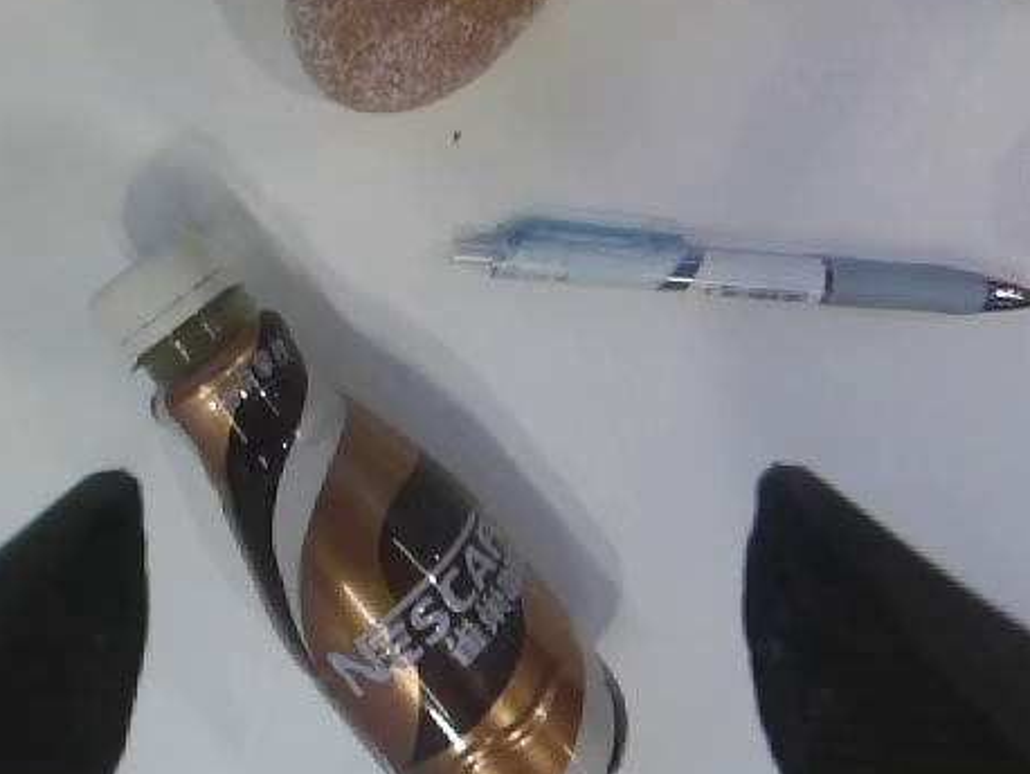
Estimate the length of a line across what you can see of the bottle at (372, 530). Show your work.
True size ≈ 5.2 cm
Opposite edges: (270, 615), (445, 470)
Size in pixels = √((445 - 270)² + (615 - 470)²) = 227 px
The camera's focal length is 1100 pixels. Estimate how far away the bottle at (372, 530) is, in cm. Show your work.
Depth = focal length · true size / size in pixels = 1100 · 5.2 / 227 = 25.2 cm
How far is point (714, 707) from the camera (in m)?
0.31
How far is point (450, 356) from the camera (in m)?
0.29
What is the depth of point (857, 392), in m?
0.29
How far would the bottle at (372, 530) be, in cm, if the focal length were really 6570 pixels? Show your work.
Depth = focal length · true size / size in pixels = 6570 · 5.2 / 227 = 150.5 cm
